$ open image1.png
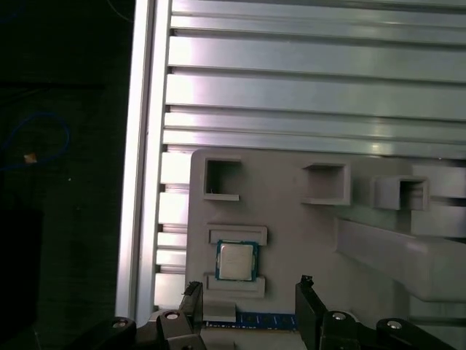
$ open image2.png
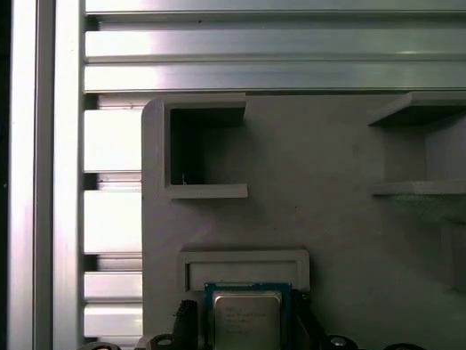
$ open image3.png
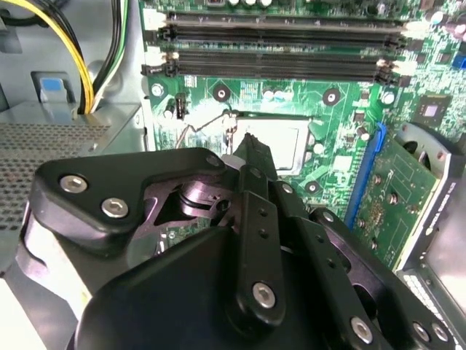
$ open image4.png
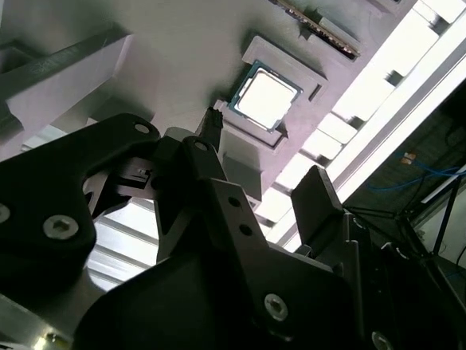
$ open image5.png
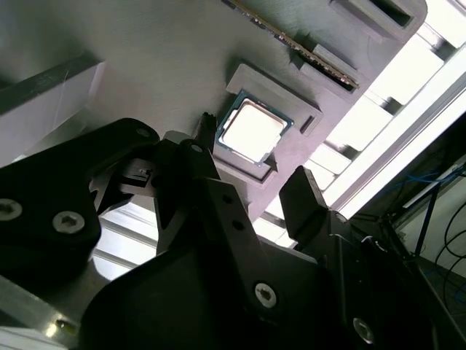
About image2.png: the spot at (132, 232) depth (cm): 17
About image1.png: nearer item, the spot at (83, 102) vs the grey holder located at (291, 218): grey holder located at (291, 218)
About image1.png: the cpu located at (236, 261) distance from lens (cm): 26
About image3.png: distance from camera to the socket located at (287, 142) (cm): 21
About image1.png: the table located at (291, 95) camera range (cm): 29
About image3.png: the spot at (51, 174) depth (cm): 7
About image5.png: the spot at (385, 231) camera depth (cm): 117
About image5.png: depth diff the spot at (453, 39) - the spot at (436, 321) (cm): 8
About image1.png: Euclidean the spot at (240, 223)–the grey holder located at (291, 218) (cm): 5
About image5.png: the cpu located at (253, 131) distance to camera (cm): 18
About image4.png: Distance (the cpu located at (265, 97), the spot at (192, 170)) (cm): 12
